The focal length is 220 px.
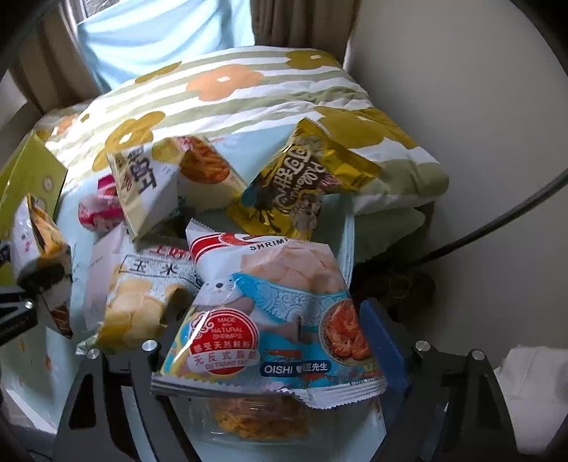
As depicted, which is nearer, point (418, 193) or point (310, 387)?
point (310, 387)

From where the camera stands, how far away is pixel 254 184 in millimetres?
172

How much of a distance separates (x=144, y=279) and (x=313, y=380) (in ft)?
0.365

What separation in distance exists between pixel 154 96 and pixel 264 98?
46.7 cm

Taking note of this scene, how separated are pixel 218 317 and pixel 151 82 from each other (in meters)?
1.097

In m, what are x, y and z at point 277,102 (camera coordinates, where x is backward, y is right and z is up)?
(-0.554, -0.021, 0.419)

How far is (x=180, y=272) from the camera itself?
12.9 centimetres

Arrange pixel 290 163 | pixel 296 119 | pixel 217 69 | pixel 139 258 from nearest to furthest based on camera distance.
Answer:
1. pixel 139 258
2. pixel 290 163
3. pixel 296 119
4. pixel 217 69

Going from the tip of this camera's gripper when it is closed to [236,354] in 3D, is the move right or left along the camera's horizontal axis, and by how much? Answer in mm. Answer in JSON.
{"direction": "left", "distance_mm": 18}

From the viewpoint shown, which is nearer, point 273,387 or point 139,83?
point 273,387

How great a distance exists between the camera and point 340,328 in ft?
0.289

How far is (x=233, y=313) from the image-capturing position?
7.5cm

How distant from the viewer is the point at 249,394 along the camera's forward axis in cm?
6.2

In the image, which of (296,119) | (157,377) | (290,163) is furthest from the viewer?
(296,119)

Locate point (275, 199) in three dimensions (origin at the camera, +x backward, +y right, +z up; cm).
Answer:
(-17.0, -0.7, 3.5)

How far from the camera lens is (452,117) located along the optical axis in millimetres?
388

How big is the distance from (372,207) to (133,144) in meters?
0.694

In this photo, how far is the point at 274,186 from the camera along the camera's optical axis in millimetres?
166

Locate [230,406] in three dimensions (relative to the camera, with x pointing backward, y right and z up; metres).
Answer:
(-0.119, -0.038, -0.115)

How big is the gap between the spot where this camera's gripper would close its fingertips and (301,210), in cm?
7.1

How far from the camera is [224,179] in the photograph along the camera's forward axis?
0.183 meters

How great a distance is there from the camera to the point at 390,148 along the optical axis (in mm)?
380

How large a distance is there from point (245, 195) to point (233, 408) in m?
0.169

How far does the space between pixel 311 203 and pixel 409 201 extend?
0.336m

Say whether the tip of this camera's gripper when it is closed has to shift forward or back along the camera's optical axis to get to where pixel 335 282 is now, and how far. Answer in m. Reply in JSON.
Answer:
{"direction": "back", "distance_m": 0.027}

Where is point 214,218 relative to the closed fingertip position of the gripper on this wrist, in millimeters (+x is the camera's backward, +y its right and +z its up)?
(-69, -67, 60)

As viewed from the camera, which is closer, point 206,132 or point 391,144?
point 391,144
